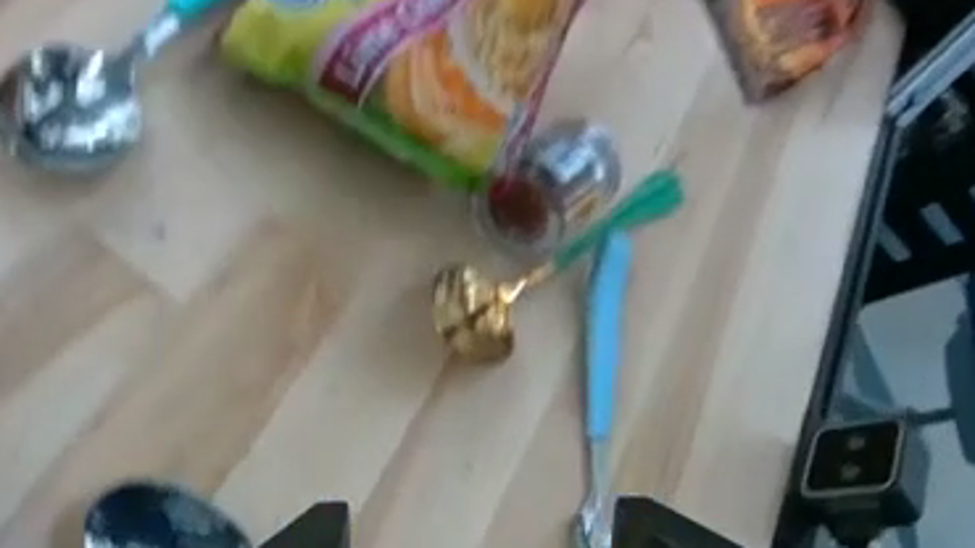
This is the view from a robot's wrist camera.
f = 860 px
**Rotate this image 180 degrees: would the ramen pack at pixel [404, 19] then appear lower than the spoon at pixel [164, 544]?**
yes

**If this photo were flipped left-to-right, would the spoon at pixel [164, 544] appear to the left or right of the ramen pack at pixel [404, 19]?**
right

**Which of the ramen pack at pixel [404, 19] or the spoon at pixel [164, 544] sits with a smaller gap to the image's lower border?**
the spoon

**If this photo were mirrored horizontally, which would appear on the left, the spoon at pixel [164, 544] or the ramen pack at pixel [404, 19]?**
the ramen pack

